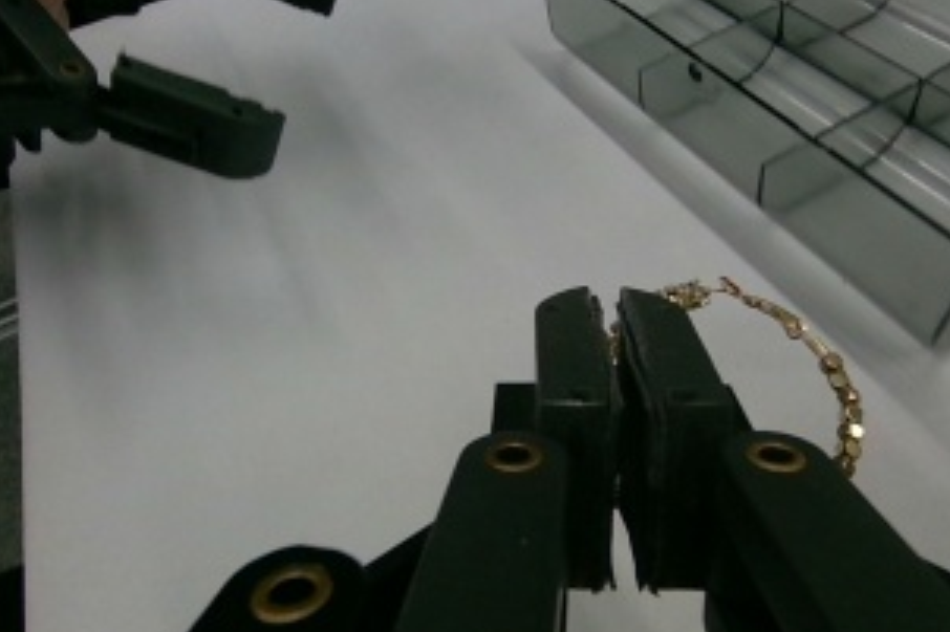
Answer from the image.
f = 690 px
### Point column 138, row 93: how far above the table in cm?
Its height is 7.1 centimetres.

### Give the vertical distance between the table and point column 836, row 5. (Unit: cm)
Its height is 1.7 centimetres.

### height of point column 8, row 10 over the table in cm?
It's 9.0 centimetres up.

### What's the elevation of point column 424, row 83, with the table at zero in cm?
It's 0.0 centimetres up.

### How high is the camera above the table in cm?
The camera is at 15.6 centimetres.

